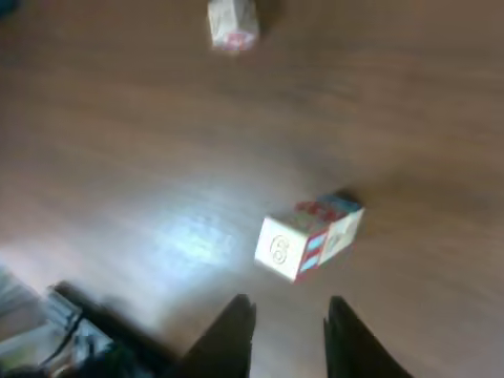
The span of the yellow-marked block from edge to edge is 42 mm.
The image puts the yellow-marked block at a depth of 190 mm.
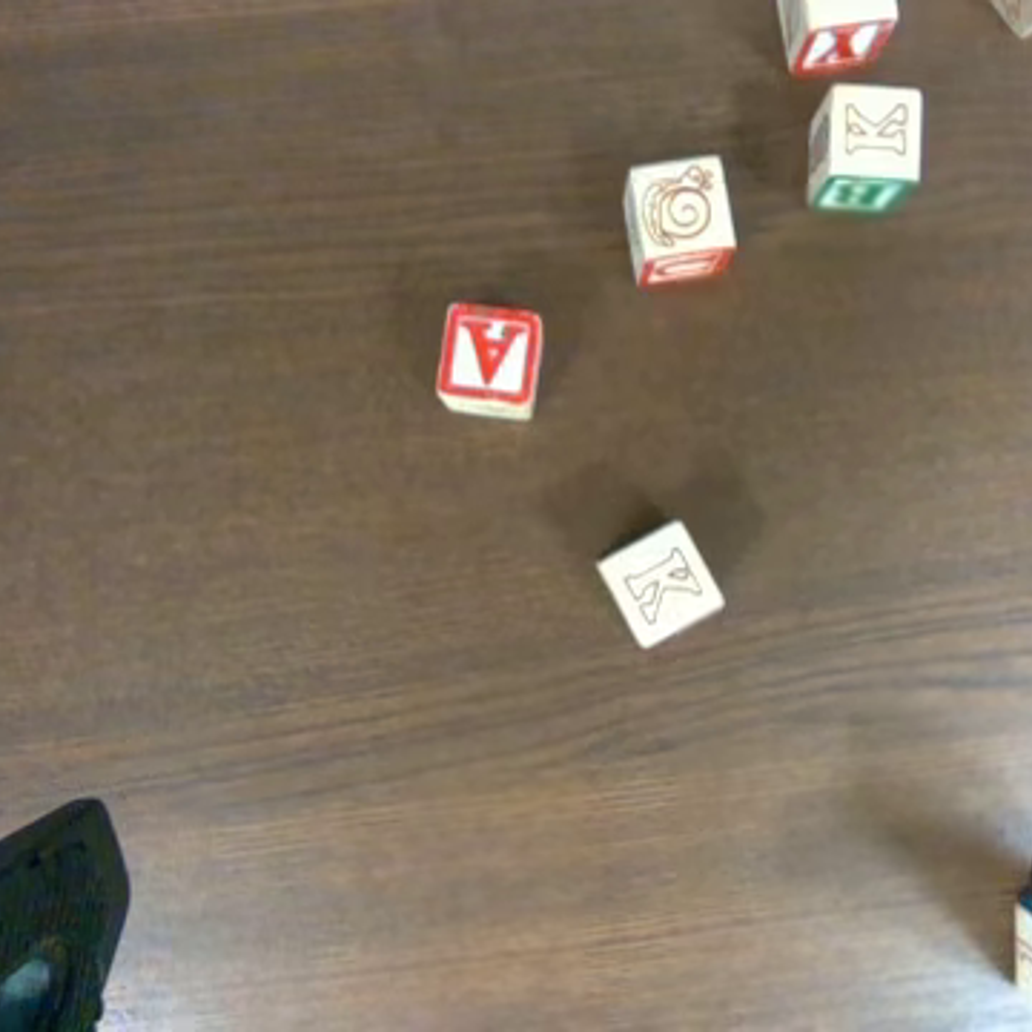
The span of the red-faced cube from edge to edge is 33 mm.
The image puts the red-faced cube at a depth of 295 mm.
